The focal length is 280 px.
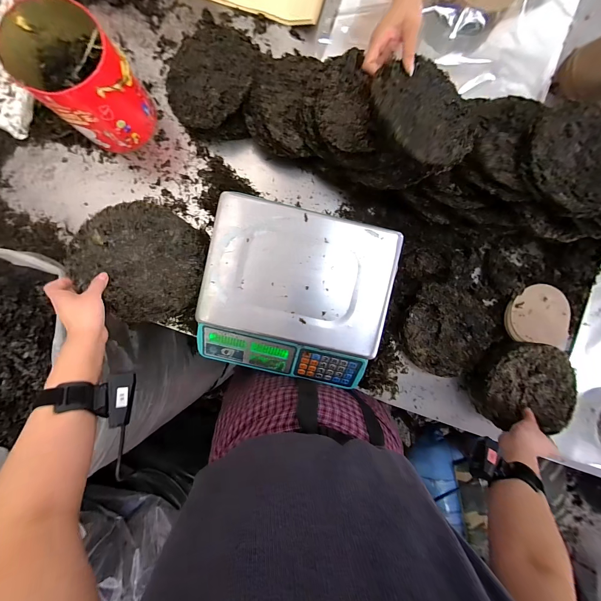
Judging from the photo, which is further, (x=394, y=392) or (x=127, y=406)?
(x=394, y=392)

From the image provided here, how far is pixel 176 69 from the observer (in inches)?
23.66

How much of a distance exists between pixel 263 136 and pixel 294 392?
0.519 m

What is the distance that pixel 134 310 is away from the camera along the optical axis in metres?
0.475

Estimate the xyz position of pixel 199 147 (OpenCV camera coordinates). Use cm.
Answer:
(-23.6, -35.6, 64.2)

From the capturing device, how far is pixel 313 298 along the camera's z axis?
48.7 cm

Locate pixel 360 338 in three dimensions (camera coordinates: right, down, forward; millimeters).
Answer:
(109, 69, 499)

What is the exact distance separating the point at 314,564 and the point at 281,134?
0.657m

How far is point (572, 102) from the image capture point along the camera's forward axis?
0.482 m

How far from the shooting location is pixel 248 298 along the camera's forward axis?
0.486m

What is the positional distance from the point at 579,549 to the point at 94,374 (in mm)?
2540

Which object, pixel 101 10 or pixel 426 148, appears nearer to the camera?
pixel 426 148

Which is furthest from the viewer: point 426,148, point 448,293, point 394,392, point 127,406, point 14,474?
point 394,392

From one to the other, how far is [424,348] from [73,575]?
0.634 metres

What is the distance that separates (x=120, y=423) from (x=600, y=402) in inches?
40.78

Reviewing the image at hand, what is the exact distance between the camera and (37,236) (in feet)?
2.040

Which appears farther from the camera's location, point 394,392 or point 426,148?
point 394,392

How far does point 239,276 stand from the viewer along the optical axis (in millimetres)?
484

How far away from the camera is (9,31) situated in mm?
454

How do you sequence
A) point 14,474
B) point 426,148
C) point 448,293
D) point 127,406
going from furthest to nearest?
point 448,293 > point 426,148 > point 127,406 > point 14,474

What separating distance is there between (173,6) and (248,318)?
2.431 feet

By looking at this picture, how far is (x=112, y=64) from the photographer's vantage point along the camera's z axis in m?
0.478

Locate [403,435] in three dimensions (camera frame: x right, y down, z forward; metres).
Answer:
(0.537, 0.705, 1.435)
